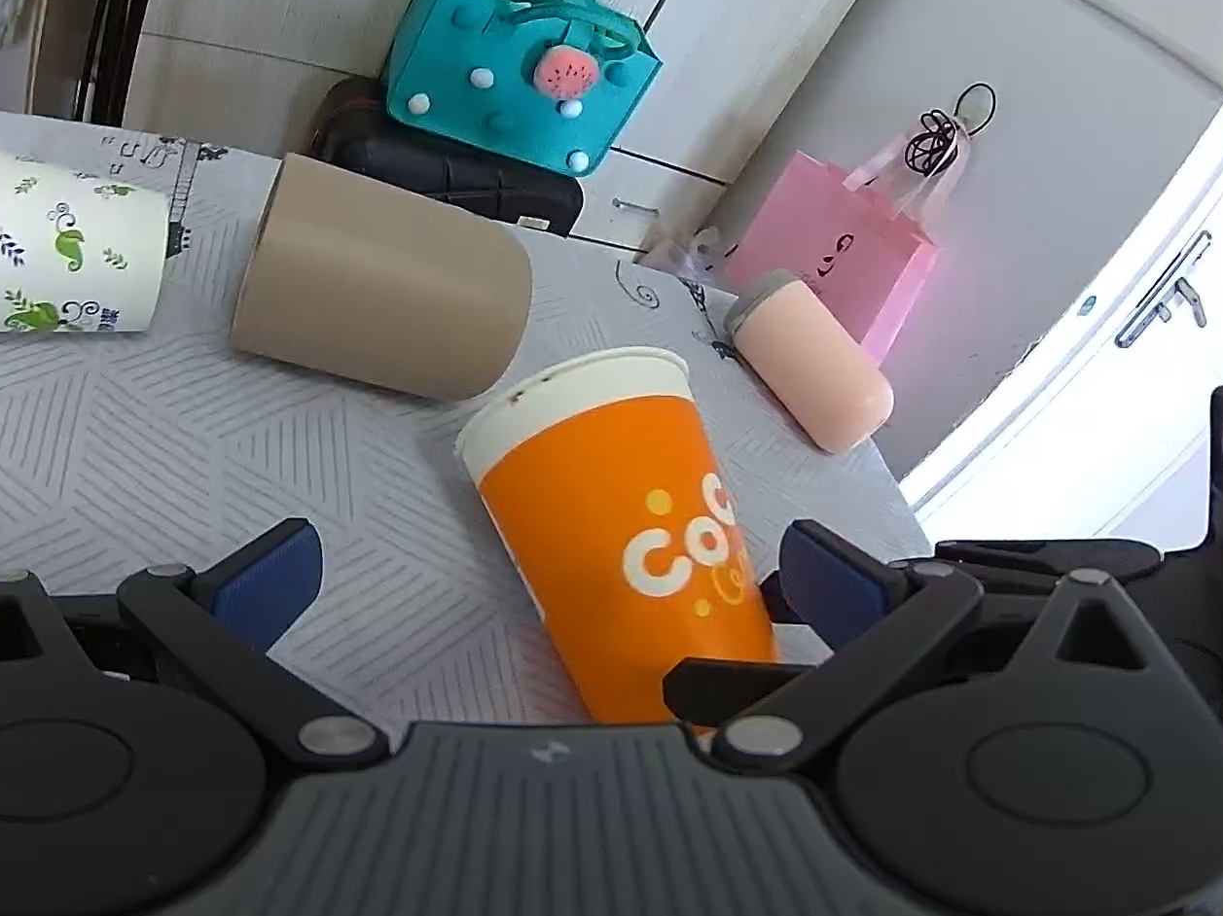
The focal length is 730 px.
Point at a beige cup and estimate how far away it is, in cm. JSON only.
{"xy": [381, 284], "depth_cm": 24.2}
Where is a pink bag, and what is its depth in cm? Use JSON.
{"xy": [846, 231], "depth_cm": 98.9}
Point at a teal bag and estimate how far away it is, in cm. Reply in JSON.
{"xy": [506, 60], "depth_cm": 77.4}
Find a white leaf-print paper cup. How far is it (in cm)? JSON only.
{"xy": [41, 249], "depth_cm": 18.6}
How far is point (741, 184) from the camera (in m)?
1.30
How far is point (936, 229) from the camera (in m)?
0.93
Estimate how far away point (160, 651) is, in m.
0.07
